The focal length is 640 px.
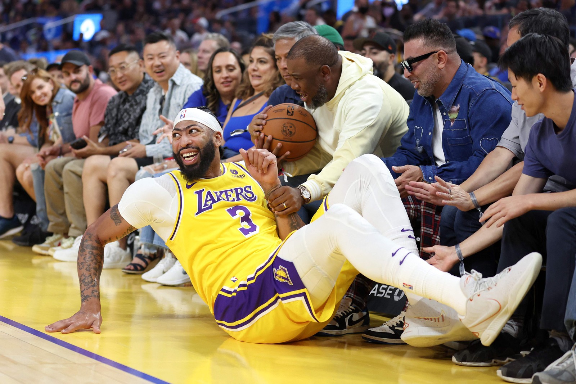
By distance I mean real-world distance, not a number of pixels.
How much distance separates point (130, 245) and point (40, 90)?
221cm

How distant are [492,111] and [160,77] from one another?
3.48 meters

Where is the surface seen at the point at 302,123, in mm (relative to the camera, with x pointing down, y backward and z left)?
(-435, -4035, -94)

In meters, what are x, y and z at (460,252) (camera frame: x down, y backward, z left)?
(0.28, -2.91, -0.79)

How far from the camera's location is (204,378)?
2543 mm

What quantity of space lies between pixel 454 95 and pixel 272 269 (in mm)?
1437

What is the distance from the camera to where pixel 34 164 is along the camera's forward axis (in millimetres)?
6676

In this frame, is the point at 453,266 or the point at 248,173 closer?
the point at 453,266

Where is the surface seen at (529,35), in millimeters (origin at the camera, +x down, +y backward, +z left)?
(-653, -2660, -1006)

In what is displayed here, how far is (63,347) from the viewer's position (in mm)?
2928

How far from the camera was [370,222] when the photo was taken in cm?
289

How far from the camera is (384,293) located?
3.83 metres

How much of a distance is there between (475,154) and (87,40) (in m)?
15.7

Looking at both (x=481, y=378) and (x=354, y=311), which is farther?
(x=354, y=311)

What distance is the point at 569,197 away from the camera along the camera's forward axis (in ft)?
8.68

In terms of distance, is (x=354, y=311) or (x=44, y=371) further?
(x=354, y=311)

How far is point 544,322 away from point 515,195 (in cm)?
60

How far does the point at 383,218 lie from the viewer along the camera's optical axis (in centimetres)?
283

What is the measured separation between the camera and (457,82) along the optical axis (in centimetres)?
351

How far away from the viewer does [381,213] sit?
2854 millimetres

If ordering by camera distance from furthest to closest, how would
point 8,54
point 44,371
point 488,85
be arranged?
point 8,54
point 488,85
point 44,371

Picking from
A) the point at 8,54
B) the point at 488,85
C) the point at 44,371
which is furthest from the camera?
the point at 8,54

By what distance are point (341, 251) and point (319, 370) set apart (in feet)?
1.68
